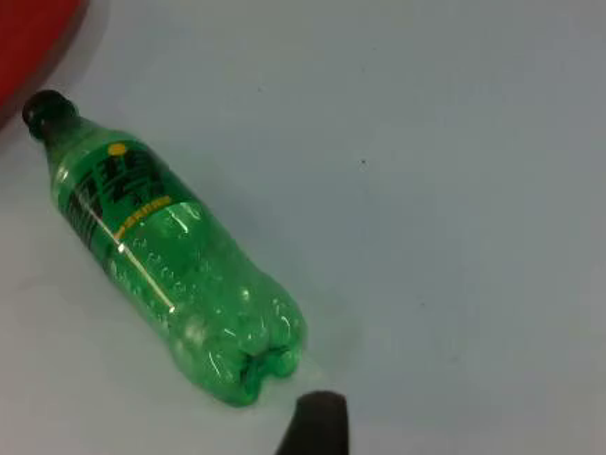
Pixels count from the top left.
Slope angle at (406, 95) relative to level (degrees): 0°
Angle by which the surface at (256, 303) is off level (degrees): 17°
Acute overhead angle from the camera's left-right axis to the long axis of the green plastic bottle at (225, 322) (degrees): 49°
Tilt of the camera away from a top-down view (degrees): 39°
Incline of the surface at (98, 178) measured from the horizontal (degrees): 16°
